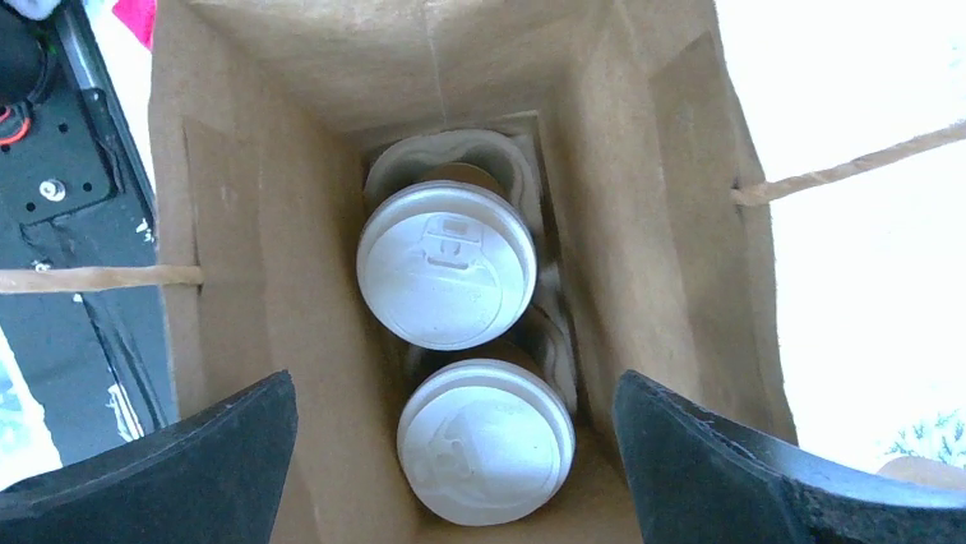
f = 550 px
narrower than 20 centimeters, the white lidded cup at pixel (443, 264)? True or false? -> True
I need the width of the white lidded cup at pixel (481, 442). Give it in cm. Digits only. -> 8.3
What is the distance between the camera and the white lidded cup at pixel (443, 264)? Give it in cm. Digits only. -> 26.0
